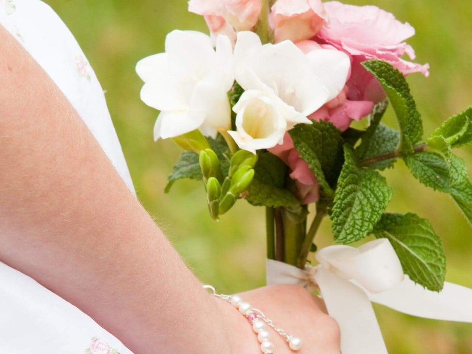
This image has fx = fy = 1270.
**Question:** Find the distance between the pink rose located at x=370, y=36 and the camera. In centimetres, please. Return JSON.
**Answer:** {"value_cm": 50.8}

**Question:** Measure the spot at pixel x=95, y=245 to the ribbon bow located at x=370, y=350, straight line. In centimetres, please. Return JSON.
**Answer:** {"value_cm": 15.7}

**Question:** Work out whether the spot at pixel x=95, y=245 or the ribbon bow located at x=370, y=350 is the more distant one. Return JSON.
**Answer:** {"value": "ribbon bow located at x=370, y=350"}

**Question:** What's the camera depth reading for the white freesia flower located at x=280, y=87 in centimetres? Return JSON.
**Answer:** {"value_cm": 49.7}

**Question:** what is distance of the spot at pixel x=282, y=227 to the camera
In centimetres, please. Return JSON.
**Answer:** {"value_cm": 55.8}

